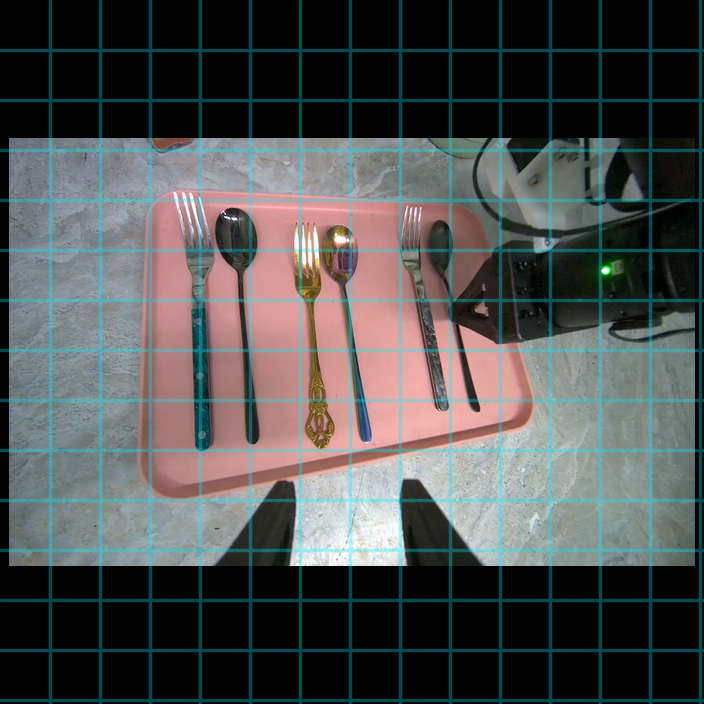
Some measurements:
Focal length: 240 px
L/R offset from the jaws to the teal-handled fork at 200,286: Left: 14.0 cm
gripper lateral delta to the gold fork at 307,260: Left: 4.4 cm
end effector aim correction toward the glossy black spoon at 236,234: Left: 10.9 cm; up: 8.0 cm
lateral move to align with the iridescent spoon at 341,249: Left: 0.8 cm
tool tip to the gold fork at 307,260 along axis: 20.8 cm
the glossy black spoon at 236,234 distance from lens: 23.3 cm
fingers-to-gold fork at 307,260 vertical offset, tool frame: Up: 5.6 cm
